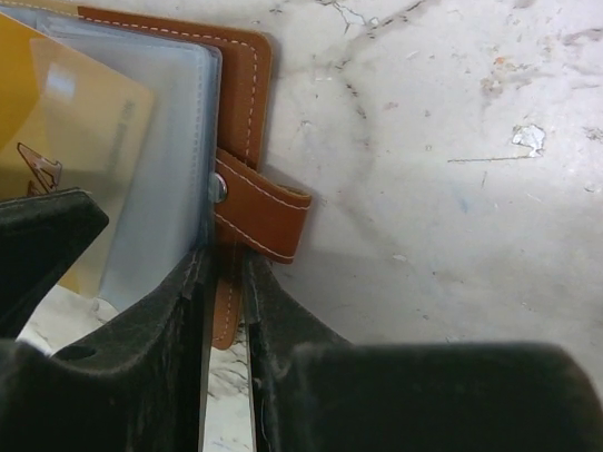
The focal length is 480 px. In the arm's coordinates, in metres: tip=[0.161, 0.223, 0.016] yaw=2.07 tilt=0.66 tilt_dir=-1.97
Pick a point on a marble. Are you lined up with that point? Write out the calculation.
Marble: pixel (464, 36)
Going straight down, the gripper lands at: (227, 257)
Gap right in the image ≈ 0.057 m
Gap up in the image ≈ 0.066 m
Image right, in the arm's axes = (cos(yaw), sin(yaw)) = (cos(2.07), sin(2.07)) = (-0.479, 0.878)
Image up, in the arm's axes = (-sin(yaw), cos(yaw)) = (-0.878, -0.479)
Move = gap right × image right + gap up × image up = 0.057 × (-0.479, 0.878) + 0.066 × (-0.878, -0.479) = (-0.085, 0.018) m
Goal = tip + move = (0.161, 0.223) + (-0.085, 0.018) = (0.076, 0.241) m
Distance to move = √((-0.085)² + 0.018²) = 0.087 m
Lined up (within 0.02 m)? 0.087 ≥ 0.02, so no
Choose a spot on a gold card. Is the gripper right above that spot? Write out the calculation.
Gold card: pixel (61, 111)
Going straight down, the gripper lands at: (227, 257)
Gap right in the image ≈ -0.046 m
Gap up in the image ≈ 0.045 m
Image right, in the arm's axes = (cos(yaw), sin(yaw)) = (cos(2.07), sin(2.07)) = (-0.479, 0.878)
Image up, in the arm's axes = (-sin(yaw), cos(yaw)) = (-0.878, -0.479)
Move = gap right × image right + gap up × image up = -0.046 × (-0.479, 0.878) + 0.045 × (-0.878, -0.479) = (-0.017, -0.062) m
Goal = tip + move = (0.161, 0.223) + (-0.017, -0.062) = (0.144, 0.161) m
Distance to move = √((-0.017)² + (-0.062)²) = 0.064 m
Lined up (within 0.02 m)? 0.064 ≥ 0.02, so no
